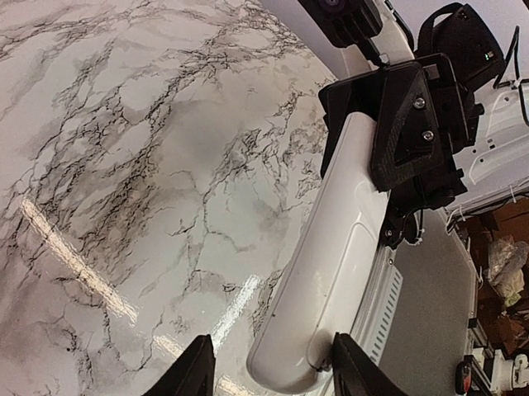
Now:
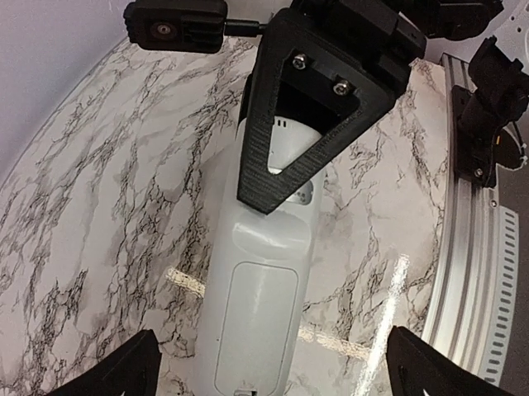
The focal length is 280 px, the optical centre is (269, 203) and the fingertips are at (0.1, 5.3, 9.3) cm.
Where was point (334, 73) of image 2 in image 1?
[431, 123]
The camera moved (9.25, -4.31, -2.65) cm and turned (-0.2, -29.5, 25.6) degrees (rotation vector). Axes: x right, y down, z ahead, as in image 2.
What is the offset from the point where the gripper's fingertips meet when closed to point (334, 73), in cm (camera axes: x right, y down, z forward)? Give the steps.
In image 1: (431, 123)
Lens distortion: too large to triangulate
Depth ≈ 10.5 cm
Right of the camera ≈ 2.7 cm
Down from the camera ≈ -5.4 cm
Offset = (right, down, depth) - fingertips = (2.7, -5.4, 10.5) - (0.1, 5.3, 9.3) = (2.6, -10.7, 1.2) cm
Is that point where the fingertips would close? no
